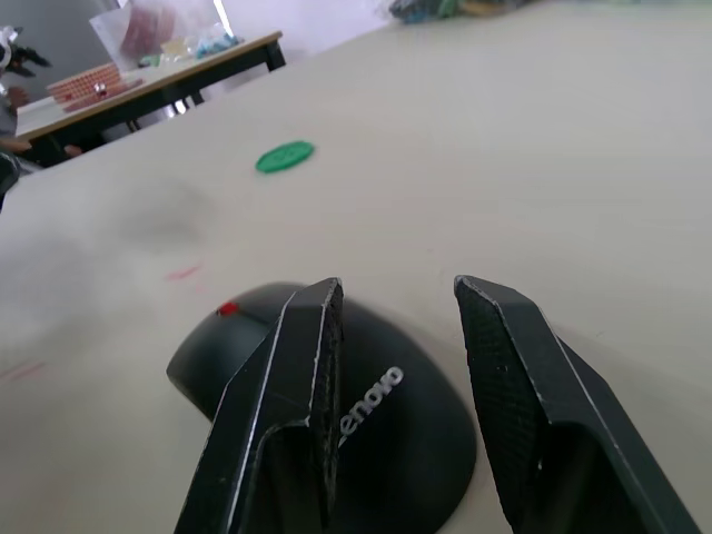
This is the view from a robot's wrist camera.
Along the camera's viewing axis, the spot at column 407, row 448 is 4.0 inches out.
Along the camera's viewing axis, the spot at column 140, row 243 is 11.7 inches out.
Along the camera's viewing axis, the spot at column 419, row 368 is 4.7 inches out.
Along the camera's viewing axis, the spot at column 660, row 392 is 4.3 inches out.
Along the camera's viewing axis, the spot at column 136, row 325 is 8.4 inches out.
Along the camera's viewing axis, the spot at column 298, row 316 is 3.0 inches out.
